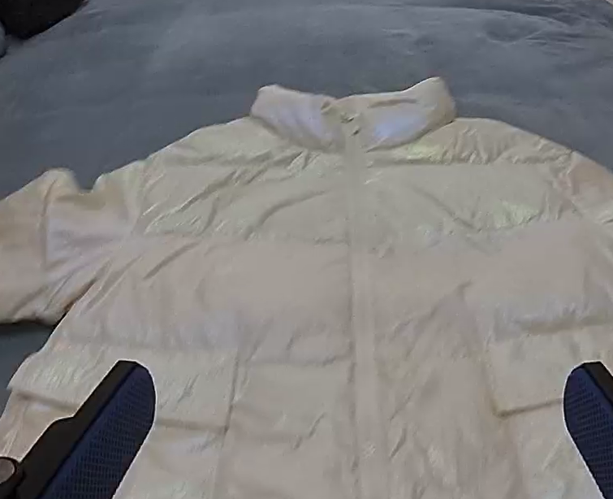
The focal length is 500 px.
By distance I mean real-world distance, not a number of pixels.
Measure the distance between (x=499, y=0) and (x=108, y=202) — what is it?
0.843m

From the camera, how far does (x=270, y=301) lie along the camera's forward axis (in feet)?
1.249

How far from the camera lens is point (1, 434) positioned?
0.307 meters

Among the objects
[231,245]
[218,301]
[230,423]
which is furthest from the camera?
[231,245]

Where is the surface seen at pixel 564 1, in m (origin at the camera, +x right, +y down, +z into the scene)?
(0.543, -0.530, 0.874)

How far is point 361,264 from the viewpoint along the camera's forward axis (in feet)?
1.339

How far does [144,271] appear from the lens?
41.1cm

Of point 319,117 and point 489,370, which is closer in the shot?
point 489,370

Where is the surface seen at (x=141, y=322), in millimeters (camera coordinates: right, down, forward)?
(-128, 57, 374)

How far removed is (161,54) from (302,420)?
2.351ft

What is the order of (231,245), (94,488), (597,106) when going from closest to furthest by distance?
(94,488), (231,245), (597,106)

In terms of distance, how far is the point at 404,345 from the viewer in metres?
0.344

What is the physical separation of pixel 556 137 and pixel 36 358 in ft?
1.976

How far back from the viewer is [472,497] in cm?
25.5

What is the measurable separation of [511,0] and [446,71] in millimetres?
381

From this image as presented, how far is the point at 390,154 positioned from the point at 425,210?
8.8cm

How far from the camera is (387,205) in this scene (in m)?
0.459

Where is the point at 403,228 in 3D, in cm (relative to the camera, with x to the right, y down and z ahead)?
(8.5, -1.8, 43.5)

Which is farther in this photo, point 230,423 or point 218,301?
point 218,301

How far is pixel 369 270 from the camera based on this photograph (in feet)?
1.319

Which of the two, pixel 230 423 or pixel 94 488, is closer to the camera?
pixel 94 488

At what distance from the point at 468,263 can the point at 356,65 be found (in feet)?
1.405

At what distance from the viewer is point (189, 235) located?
445 mm
